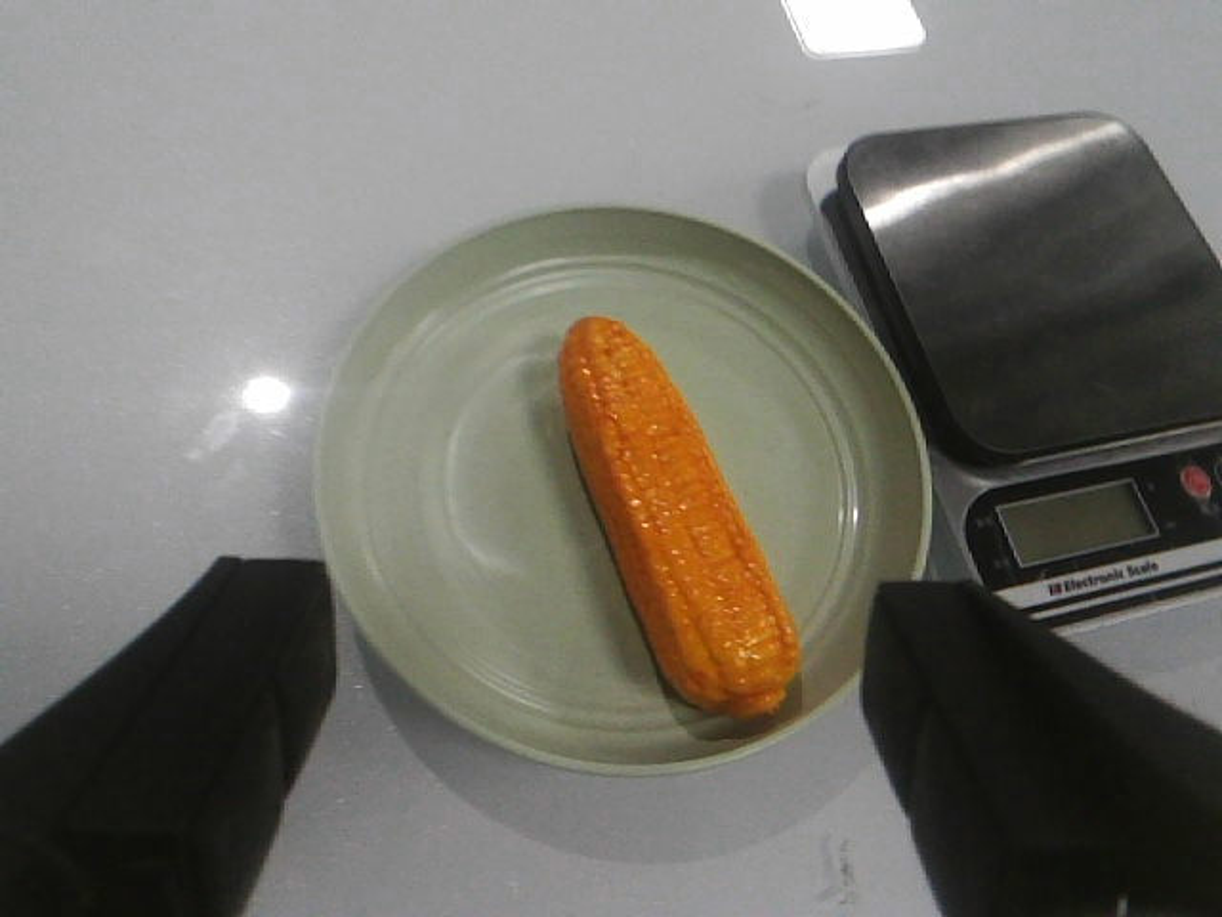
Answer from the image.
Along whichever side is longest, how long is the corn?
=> ~133mm
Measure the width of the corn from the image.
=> ~39mm
